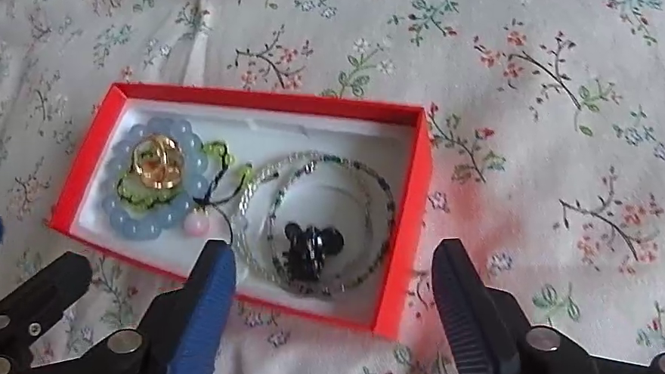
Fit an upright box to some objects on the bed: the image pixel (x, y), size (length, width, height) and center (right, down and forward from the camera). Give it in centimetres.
red box: [392, 287]; [18.8, 9.9, 5.1]; [-4.9, 0.4, 22.5] cm

